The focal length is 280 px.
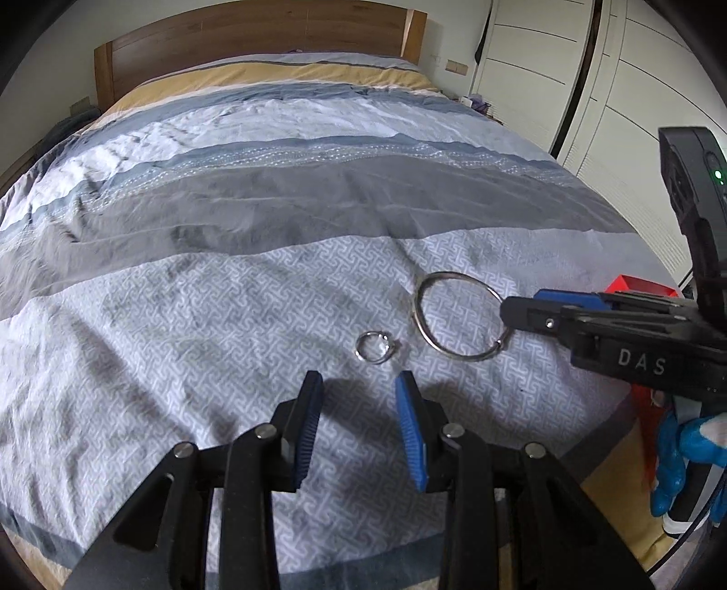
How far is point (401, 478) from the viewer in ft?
0.341

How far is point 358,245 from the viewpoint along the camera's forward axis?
18.7cm

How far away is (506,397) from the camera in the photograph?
0.133 metres

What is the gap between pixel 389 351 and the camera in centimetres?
14.3

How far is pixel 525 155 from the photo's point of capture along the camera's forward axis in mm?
481

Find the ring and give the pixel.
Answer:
[358, 349]

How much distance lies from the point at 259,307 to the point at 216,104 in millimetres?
686

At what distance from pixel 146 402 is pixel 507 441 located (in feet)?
0.598

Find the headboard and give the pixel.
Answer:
(255, 32)

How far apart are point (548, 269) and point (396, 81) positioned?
114.7 cm

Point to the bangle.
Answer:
(416, 312)

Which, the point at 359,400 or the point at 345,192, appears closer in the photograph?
the point at 359,400

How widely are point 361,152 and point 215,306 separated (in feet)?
0.861

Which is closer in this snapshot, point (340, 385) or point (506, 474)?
point (506, 474)

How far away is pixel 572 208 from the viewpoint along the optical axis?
308 millimetres

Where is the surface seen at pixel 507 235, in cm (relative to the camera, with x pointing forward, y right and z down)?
(22.0, 13.3, -6.3)

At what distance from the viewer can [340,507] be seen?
9.2cm

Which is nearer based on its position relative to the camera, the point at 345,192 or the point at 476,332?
the point at 476,332

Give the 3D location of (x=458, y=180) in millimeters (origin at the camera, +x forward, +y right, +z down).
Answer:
(283, 113, -143)

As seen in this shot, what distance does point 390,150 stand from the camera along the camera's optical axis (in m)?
0.319
